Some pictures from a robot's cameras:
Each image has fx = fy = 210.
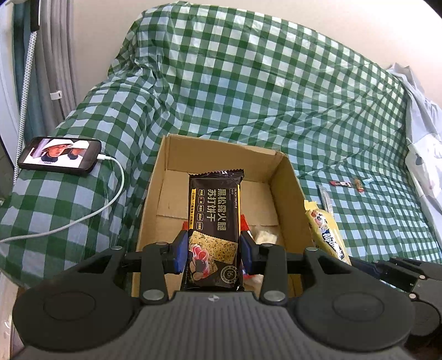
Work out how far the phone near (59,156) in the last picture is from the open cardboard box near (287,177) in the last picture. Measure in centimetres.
44.5 cm
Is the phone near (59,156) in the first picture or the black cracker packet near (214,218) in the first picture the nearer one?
the black cracker packet
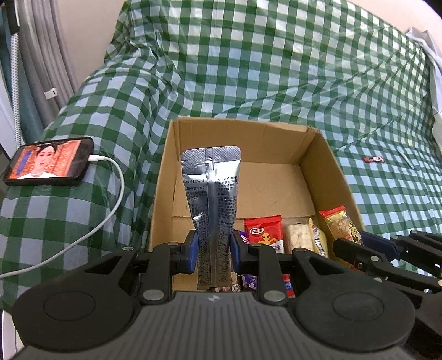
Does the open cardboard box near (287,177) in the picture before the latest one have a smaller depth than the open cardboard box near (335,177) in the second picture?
no
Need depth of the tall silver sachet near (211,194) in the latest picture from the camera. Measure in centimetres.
12.8 cm
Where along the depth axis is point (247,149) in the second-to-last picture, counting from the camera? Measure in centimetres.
44.1 cm
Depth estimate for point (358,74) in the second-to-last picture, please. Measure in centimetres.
57.4 cm
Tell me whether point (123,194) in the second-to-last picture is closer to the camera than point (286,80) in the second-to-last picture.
yes
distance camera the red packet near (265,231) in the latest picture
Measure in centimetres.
31.5 cm
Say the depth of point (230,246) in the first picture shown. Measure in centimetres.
13.8 cm
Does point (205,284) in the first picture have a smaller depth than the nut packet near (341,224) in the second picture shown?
yes
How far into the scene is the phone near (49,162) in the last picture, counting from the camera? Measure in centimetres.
21.0 cm
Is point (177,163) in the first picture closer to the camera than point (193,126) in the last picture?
no
